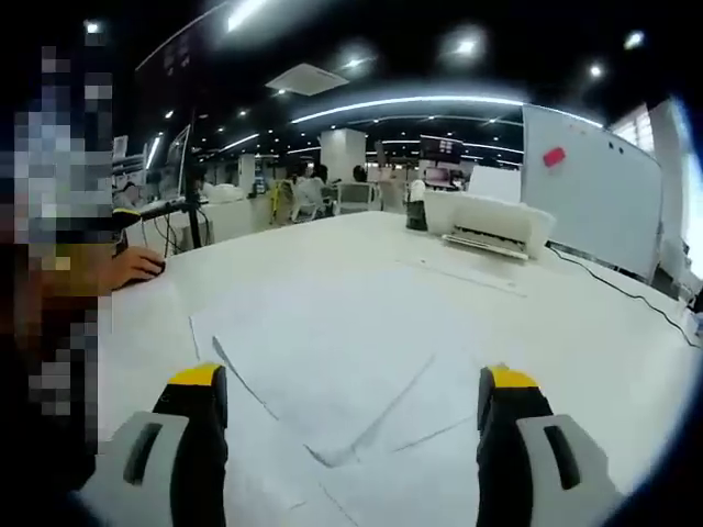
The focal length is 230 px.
quick q: the spot at [549, 261] farther from cam than the spot at [366, 103]?
Answer:
nope
Give me the depth of the spot at [360, 220].
Answer:
Maybe 904mm.
Estimate the distance from the camera to the spot at [448, 156].
Answer:
Estimated at 2619mm.
Please identify which of the spot at [512, 237] and the spot at [387, 97] is nearest the camera.
Answer:
The spot at [512, 237], by the look of it.
Work out how far the spot at [483, 176] is from the camera's viewpoint.
Answer:
The spot at [483, 176] sits about 777mm away.
From the spot at [360, 220], how far is the spot at [387, 97]?
Answer:
Looks like 3810mm.
